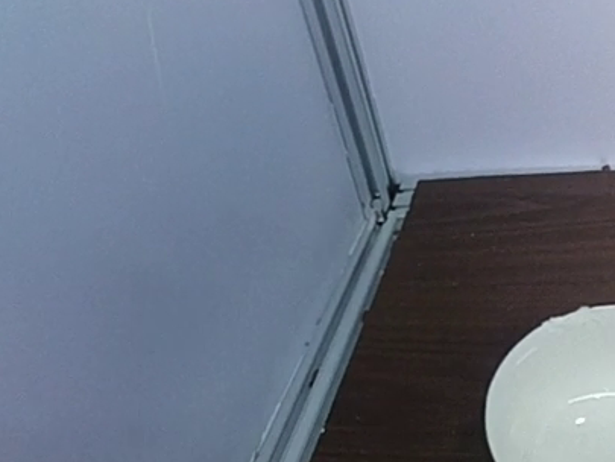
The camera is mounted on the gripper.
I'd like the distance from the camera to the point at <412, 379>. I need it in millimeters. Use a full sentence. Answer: The estimated depth of the point at <412, 379> from the camera is 280 mm.
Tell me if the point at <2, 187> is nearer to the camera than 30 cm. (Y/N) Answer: Y
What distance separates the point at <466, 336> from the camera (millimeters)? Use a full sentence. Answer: From the lens, the point at <466, 336> is about 292 mm away.
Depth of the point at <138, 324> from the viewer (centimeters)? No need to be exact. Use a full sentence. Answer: The point at <138, 324> appears at a camera distance of 24 cm.
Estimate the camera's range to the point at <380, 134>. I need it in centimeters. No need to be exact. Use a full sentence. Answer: In camera coordinates, the point at <380, 134> has a depth of 49 cm.
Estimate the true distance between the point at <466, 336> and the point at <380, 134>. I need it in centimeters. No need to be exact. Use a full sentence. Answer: A string stretched from the point at <466, 336> to the point at <380, 134> would measure 25 cm.
